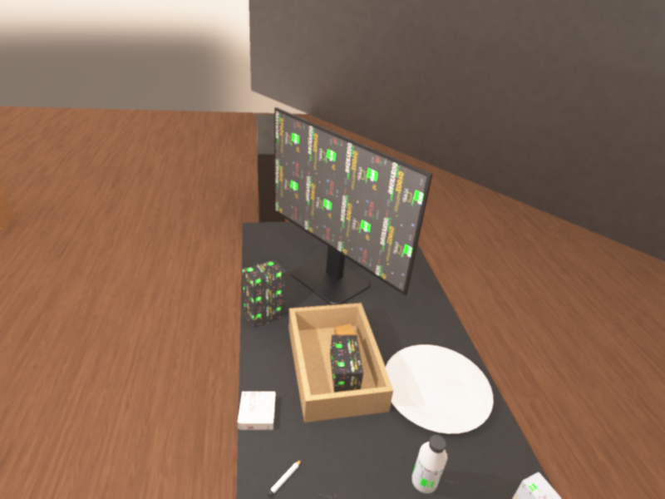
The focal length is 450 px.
Q: Compare the depth of the monitor located at (347, 207) and the box located at (346, 363); which is closer to the camera?
A: box
Q: At what distance from the camera does the bottle located at (430, 465) appear (mm)? Digits only.
A: 851
Q: From the camera's point of view, which is nearer: the spot at pixel (401, 340) or the pencil located at (283, 479)?
A: pencil located at (283, 479)
Q: How much distance separates the camera from the spot at pixel (78, 292) (mm)? Digits only.
A: 2361
Q: I need to know if the spot at pixel (528, 339) is closer than 4000 millimetres to the camera.
A: yes
Q: Who is nearer to the camera, the spot at pixel (441, 396) or the spot at pixel (422, 481)?
A: spot at pixel (422, 481)
Q: depth check: the spot at pixel (477, 452) vs the spot at pixel (322, 335), which is farther
A: spot at pixel (322, 335)
